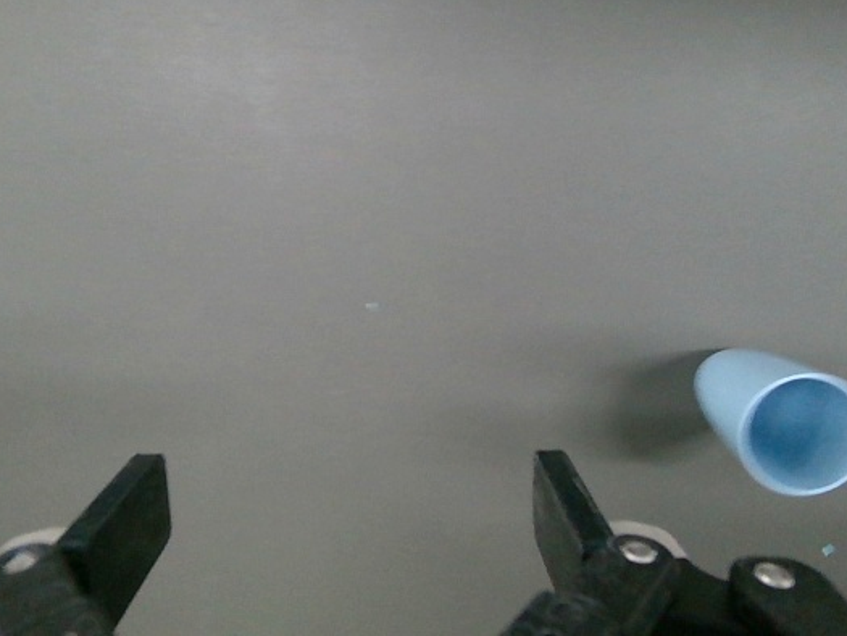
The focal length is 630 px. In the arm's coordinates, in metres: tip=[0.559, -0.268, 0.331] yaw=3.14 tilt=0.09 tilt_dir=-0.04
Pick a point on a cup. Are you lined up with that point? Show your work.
Cup: pixel (797, 454)
Where the gripper would land: (416, 298)
Offset right in the image ≈ 0.264 m
Offset up in the image ≈ -0.102 m
Image right, in the arm's axes = (cos(yaw), sin(yaw)) = (cos(3.14), sin(3.14)) = (-1.000, 0.002)
Image up, in the arm's axes = (-sin(yaw), cos(yaw)) = (-0.002, -1.000)
Move = offset right · image right + offset up · image up = 0.264 · (-1.000, 0.002) + (-0.102) · (-0.002, -1.000) = (-0.264, 0.103) m
Goal = tip + move = (0.559, -0.268) + (-0.264, 0.103) = (0.295, -0.165) m
Distance to move = √((-0.264)² + 0.103²) = 0.283 m
Lined up (within 0.02 m)? 0.283 ≥ 0.02, so no
